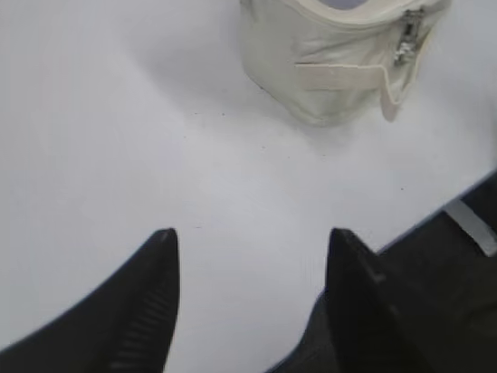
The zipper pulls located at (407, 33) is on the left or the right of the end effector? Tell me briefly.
Right.
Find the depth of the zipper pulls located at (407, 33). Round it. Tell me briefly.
Its depth is about 0.37 meters.
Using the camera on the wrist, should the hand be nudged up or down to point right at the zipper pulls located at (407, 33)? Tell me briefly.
Up in the wrist-cam view.
